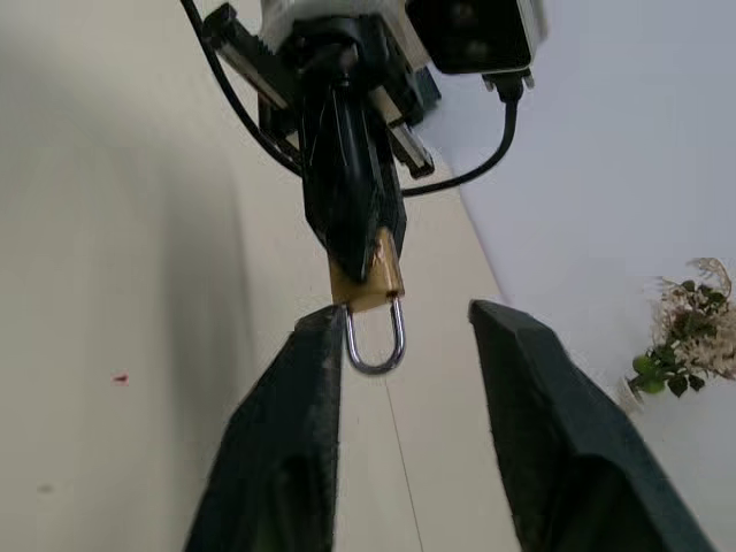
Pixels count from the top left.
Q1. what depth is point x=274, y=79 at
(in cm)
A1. Around 15.1 centimetres.

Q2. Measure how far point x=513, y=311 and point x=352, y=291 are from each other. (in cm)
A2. Around 5.6 centimetres, point to point.

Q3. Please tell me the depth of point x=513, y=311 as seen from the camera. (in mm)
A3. Point x=513, y=311 sits about 90 millimetres away.

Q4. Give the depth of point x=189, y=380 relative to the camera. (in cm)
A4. Looks like 25.3 centimetres.

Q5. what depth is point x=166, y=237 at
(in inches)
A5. Point x=166, y=237 sits about 11.6 inches away.

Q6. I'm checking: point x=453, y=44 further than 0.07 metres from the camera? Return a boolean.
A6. True

